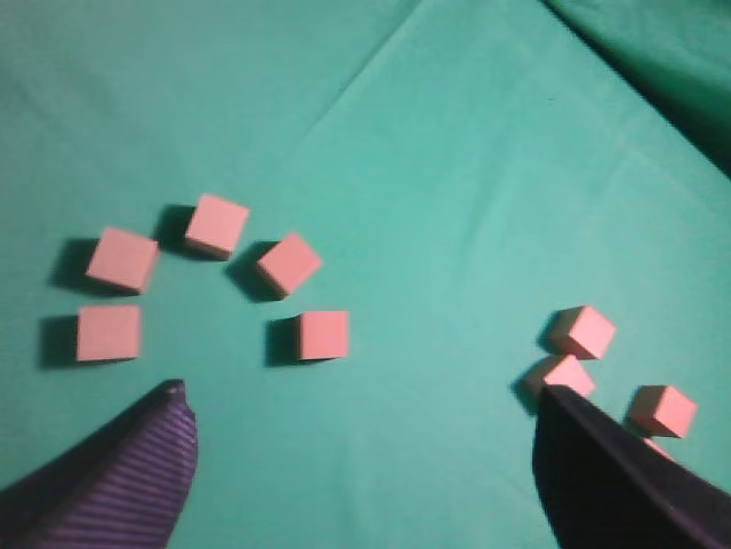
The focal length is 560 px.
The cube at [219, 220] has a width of 3.0 centimetres.
